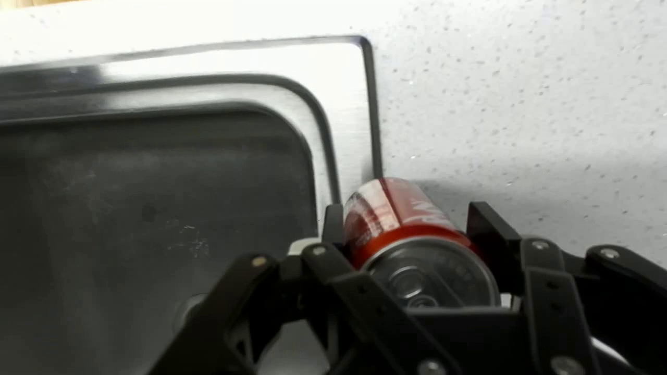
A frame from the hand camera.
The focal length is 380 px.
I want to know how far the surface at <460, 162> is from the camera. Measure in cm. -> 25.7
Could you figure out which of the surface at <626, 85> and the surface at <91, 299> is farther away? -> surface at <91, 299>
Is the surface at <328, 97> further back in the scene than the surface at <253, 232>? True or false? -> False.
